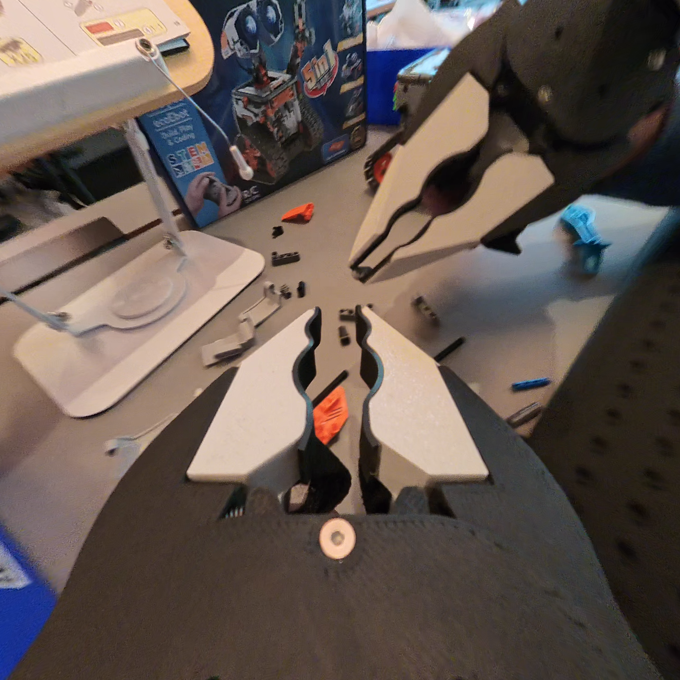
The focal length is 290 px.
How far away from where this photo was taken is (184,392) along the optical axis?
23.4 cm

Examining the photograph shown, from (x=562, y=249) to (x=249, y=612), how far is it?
0.357m

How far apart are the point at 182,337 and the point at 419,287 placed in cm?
22.8

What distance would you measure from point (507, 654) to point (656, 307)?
0.270 m

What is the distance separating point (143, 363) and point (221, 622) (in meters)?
0.266

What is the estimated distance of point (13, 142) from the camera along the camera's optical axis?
0.535 ft

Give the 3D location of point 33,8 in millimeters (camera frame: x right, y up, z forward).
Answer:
(-182, 197, 170)

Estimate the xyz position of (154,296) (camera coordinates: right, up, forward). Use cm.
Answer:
(-19.2, 4.5, 29.6)

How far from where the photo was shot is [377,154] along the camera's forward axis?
0.355 meters

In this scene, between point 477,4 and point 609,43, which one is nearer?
point 609,43

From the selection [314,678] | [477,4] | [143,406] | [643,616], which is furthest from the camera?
[477,4]

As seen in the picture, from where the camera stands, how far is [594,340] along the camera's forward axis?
0.205 meters

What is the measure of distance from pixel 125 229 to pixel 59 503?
1.221 ft

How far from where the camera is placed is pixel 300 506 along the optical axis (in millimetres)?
166

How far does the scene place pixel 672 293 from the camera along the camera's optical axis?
0.687 feet

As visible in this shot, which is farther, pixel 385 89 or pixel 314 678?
pixel 385 89

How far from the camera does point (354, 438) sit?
7.70 inches

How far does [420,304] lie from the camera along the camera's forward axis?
0.840 ft

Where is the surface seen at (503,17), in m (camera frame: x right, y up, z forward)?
(0.073, 0.143, 0.127)

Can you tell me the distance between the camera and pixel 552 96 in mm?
127

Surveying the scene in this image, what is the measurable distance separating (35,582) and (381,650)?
0.232 m

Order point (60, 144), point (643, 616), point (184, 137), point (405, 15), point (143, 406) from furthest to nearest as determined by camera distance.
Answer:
1. point (405, 15)
2. point (184, 137)
3. point (143, 406)
4. point (60, 144)
5. point (643, 616)
